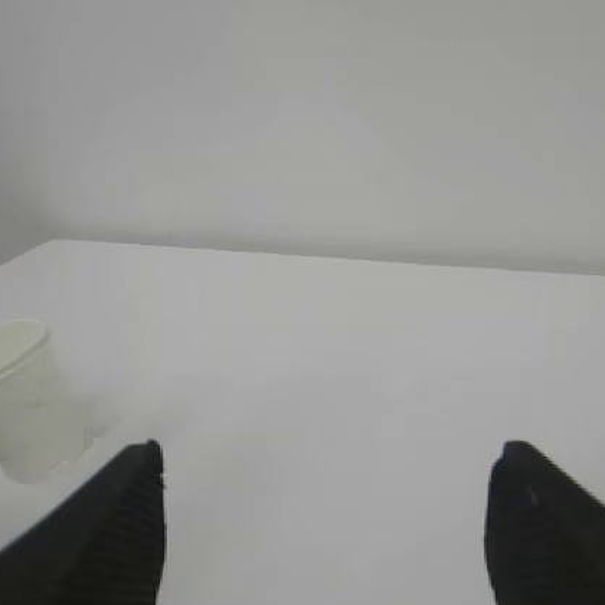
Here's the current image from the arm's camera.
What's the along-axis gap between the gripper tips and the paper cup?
About 257 mm.

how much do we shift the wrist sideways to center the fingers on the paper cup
176 mm to the left, more or less.

